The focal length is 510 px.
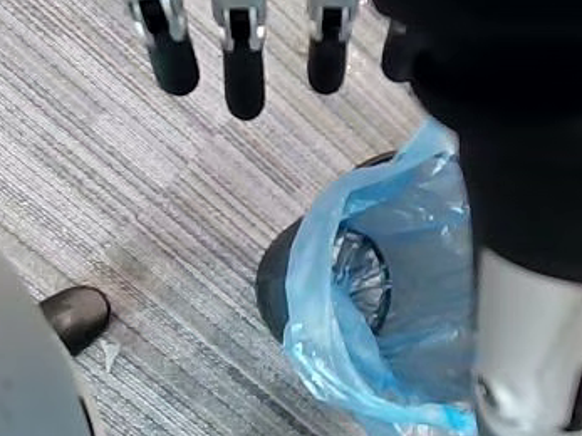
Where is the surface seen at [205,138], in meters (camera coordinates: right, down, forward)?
(-0.104, -0.098, 0.617)

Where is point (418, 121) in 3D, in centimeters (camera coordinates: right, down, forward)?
(18.2, -13.8, 71.2)

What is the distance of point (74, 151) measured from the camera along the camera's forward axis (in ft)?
1.871

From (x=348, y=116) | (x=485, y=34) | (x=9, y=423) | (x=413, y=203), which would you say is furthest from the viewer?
(x=348, y=116)

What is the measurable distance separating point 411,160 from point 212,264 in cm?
29.7

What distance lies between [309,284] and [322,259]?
1.8cm

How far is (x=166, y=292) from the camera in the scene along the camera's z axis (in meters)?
0.575

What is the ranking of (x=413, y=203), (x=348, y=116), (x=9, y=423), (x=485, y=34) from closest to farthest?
1. (x=485, y=34)
2. (x=9, y=423)
3. (x=413, y=203)
4. (x=348, y=116)

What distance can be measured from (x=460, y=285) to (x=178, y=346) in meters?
0.308

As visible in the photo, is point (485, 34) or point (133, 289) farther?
point (133, 289)

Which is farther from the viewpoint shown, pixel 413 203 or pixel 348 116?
pixel 348 116

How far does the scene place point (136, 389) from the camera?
0.551 metres

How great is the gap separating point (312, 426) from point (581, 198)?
60.1 cm

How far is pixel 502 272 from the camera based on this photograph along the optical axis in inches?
2.46

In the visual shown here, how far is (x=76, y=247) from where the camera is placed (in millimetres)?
555

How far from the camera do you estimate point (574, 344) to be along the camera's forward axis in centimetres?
6.3

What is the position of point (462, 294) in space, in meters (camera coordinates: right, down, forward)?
(0.168, 0.074, 0.499)

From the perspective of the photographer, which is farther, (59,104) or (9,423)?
(59,104)

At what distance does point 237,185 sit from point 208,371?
0.217 metres

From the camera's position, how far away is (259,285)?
1.888 ft

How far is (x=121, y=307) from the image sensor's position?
0.558 metres

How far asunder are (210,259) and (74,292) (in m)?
0.147

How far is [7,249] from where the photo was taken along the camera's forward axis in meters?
0.535
